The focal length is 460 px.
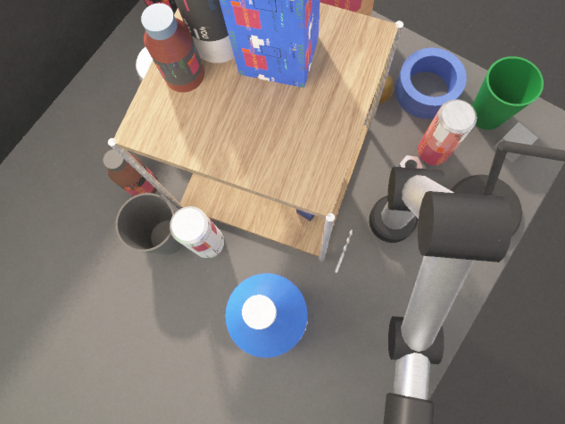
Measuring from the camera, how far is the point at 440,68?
783 mm

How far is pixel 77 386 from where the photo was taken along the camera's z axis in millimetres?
703

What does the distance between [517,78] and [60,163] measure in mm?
773

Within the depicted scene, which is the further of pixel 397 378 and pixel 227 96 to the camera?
pixel 397 378

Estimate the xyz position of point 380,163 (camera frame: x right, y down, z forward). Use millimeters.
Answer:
(165, -81, 767)

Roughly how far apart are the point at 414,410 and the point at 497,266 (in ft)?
0.956

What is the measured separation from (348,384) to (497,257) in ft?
1.296

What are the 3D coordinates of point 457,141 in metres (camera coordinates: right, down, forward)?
(0.254, -0.103, 0.663)

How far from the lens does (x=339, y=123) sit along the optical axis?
487 mm

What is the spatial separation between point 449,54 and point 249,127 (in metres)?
0.445

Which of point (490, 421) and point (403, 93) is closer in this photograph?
point (403, 93)

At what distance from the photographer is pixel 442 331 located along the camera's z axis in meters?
0.575

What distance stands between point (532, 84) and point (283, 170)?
46.1 centimetres

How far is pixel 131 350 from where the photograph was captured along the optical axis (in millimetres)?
712

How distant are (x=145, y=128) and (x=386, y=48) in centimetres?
28.1

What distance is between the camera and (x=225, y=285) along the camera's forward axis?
28.74 inches

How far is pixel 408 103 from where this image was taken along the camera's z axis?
2.510 feet

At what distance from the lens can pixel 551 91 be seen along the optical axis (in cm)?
173.2

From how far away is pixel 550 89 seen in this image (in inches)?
68.26

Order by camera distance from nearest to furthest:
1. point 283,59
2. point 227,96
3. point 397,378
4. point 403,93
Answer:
point 283,59 → point 227,96 → point 397,378 → point 403,93

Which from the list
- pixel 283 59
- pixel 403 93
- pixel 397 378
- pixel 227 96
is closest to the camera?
pixel 283 59

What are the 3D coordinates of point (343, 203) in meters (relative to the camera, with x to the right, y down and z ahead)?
(0.100, -0.015, 0.754)

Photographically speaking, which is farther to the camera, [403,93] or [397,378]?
[403,93]
